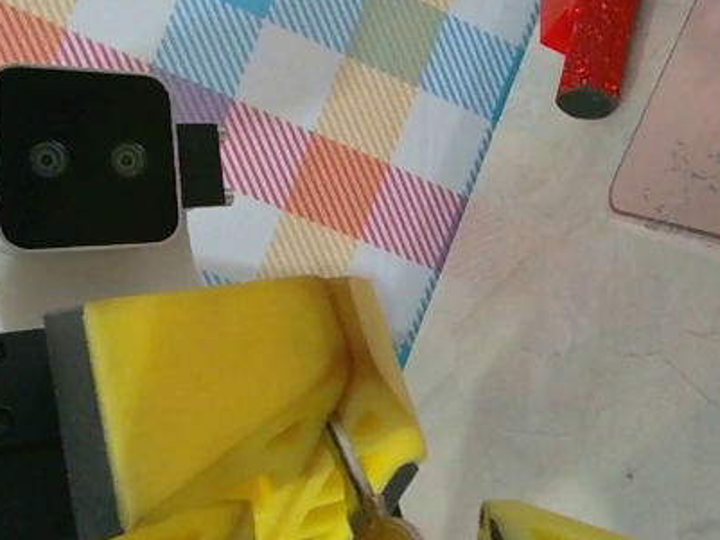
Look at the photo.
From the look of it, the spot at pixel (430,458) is 55.1 cm from the camera.
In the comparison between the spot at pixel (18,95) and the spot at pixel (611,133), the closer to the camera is the spot at pixel (18,95).
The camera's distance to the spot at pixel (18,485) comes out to 13.4 cm.
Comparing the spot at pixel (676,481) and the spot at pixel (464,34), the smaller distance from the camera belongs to the spot at pixel (676,481).
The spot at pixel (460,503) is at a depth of 47.5 cm.
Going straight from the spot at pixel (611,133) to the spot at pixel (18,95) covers 39.5 cm.
